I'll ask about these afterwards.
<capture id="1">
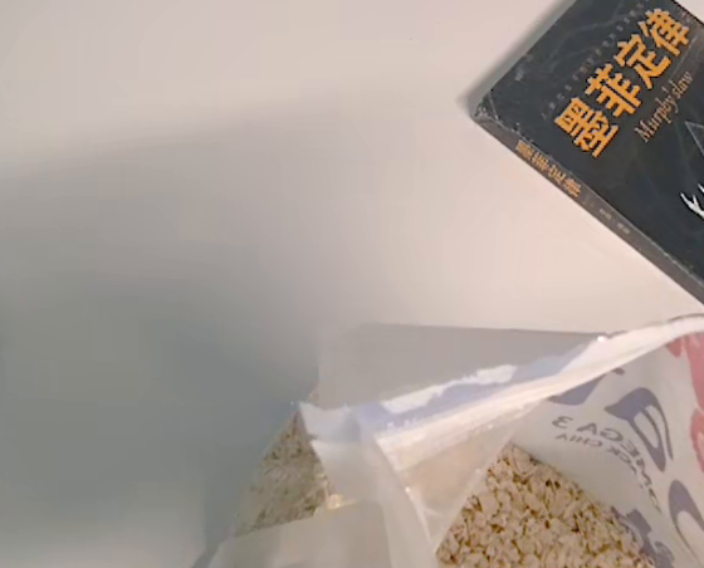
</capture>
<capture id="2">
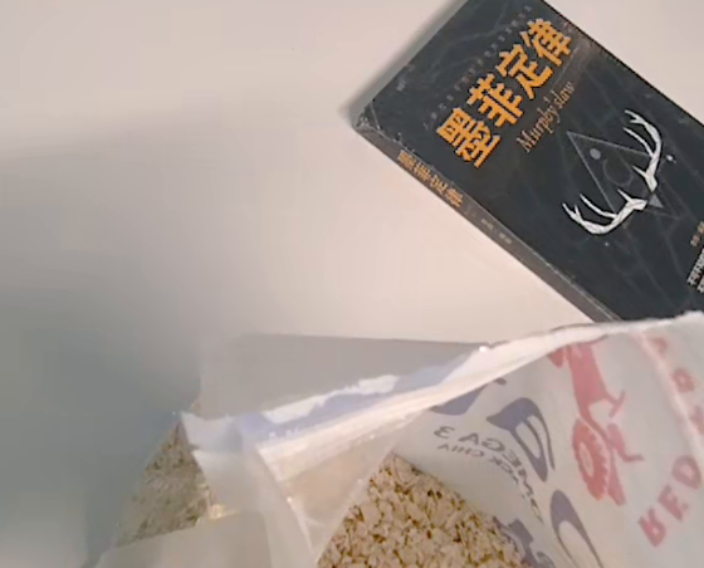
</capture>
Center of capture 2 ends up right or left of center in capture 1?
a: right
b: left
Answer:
a
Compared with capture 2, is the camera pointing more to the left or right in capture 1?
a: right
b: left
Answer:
b
